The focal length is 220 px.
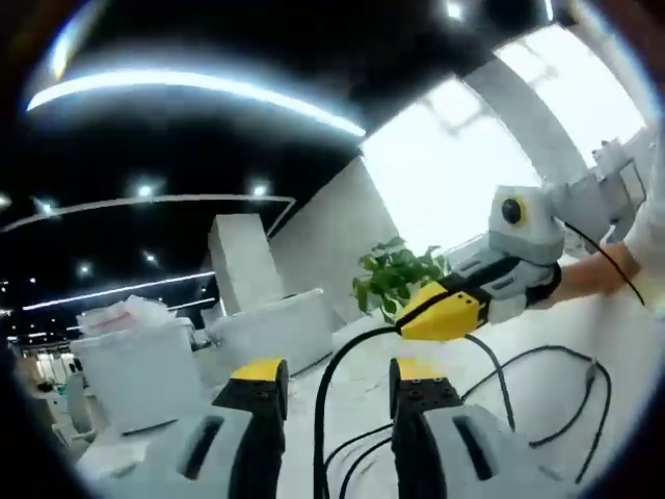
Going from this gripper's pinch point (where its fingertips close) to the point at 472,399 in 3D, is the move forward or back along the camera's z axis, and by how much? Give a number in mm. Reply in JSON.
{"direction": "forward", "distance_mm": 58}

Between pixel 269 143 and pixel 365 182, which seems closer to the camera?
pixel 269 143

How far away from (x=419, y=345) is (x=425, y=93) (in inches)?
115.46

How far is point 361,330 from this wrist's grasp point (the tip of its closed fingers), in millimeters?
926

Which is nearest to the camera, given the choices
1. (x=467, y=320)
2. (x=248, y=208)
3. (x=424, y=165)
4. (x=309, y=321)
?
(x=467, y=320)

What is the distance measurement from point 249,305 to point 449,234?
2.598 m

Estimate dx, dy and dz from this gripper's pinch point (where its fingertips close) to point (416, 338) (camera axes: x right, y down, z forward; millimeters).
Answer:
(55, 8, 13)

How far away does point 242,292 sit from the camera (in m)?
2.646

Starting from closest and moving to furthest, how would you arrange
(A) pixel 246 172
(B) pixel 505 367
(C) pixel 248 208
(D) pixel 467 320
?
(D) pixel 467 320 < (B) pixel 505 367 < (A) pixel 246 172 < (C) pixel 248 208

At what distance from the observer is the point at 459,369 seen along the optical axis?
267 mm

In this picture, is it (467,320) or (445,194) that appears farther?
(445,194)

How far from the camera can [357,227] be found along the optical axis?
10.101 ft

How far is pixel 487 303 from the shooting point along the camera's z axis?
12.8 cm

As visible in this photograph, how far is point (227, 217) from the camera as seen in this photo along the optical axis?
295.6 centimetres

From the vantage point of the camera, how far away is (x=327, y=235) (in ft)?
11.532

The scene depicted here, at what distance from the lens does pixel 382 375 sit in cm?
38.7

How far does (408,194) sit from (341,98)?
142.8 cm

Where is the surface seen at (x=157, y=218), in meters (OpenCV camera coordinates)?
(-2.754, -0.520, 2.421)

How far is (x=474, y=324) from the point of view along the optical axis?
132 mm

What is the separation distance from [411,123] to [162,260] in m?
4.918

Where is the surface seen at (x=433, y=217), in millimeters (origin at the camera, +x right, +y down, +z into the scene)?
(1088, -411, 2357)

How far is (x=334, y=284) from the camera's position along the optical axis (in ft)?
11.471

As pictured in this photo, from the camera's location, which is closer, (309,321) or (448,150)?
(309,321)

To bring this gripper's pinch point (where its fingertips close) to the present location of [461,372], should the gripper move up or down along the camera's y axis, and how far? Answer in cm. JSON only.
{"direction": "down", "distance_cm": 12.9}

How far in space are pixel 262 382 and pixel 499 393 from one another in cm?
25.5

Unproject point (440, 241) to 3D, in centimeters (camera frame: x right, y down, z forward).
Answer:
(115.1, -13.3, 233.8)

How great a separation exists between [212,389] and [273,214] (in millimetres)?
3528
